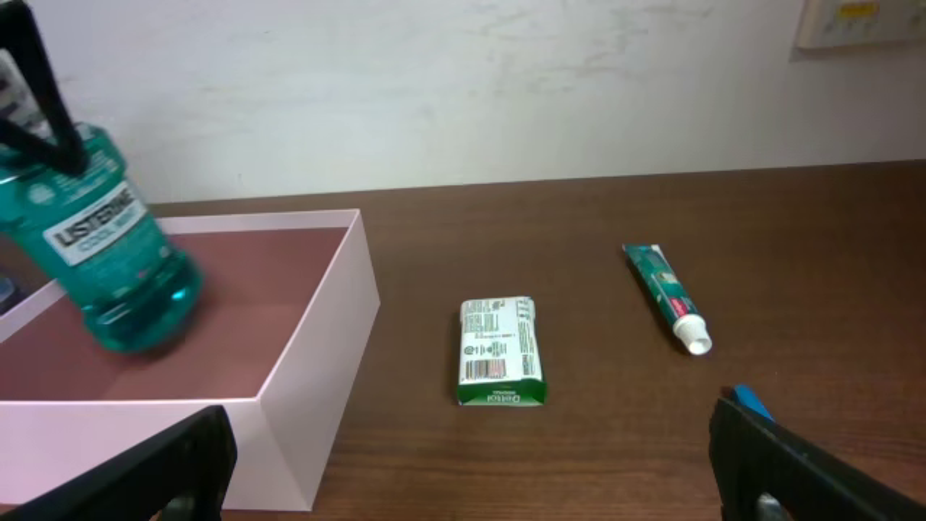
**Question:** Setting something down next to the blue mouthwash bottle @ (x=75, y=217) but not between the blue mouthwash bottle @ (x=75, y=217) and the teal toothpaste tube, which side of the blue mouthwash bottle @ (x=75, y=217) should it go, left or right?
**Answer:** left

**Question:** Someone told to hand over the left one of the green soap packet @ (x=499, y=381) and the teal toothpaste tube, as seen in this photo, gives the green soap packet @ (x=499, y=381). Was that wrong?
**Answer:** no

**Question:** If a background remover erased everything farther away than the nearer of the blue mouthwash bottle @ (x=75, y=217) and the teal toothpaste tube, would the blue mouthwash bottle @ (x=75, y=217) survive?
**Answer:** yes

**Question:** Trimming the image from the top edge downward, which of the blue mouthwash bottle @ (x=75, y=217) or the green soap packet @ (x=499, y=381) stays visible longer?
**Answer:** the green soap packet

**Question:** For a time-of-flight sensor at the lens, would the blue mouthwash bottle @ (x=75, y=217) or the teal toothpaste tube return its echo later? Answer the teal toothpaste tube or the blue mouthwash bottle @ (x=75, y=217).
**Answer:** the teal toothpaste tube

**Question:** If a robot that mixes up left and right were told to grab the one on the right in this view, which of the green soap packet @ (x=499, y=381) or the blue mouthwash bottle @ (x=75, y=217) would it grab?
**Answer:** the blue mouthwash bottle

